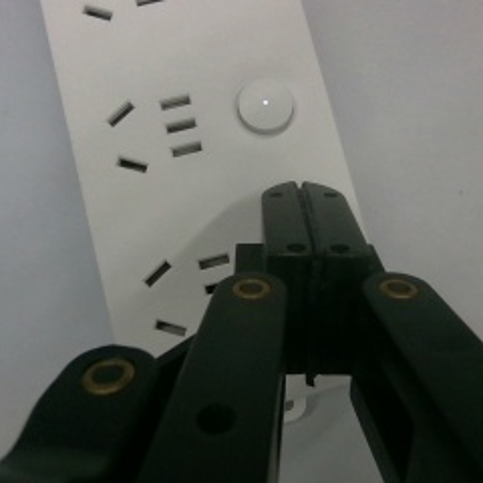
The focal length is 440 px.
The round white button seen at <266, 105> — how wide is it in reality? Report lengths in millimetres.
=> 15 millimetres
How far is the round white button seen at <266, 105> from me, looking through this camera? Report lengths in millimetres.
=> 116 millimetres
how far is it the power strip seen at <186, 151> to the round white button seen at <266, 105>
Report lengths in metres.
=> 0.025 metres
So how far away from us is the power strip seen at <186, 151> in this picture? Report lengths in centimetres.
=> 11.7 centimetres
